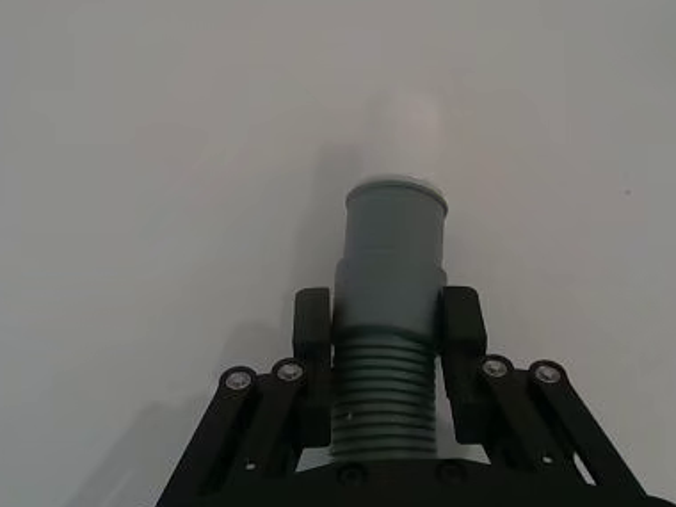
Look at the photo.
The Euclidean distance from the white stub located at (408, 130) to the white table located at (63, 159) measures 4 in.
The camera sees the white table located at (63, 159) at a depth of 8 in.
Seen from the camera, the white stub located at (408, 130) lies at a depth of 7 in.
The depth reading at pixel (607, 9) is 8 in.
